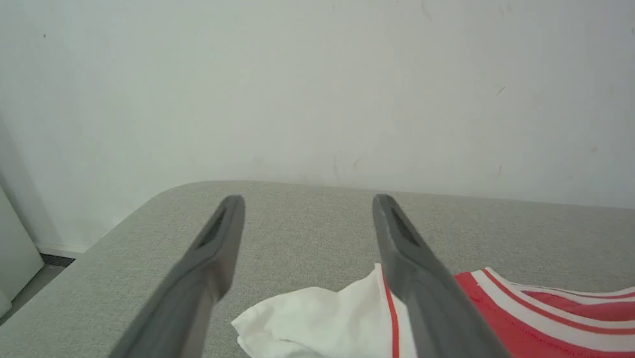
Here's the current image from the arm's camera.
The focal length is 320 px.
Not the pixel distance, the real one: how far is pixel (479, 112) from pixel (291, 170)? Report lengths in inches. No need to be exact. 13 inches.
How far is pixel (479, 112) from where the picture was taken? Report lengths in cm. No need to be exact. 46 centimetres.
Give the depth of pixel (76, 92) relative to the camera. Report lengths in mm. 593 millimetres.
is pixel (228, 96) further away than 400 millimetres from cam Yes.
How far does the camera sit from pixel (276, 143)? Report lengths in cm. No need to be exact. 56 centimetres.
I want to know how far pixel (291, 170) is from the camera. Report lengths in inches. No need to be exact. 23 inches.
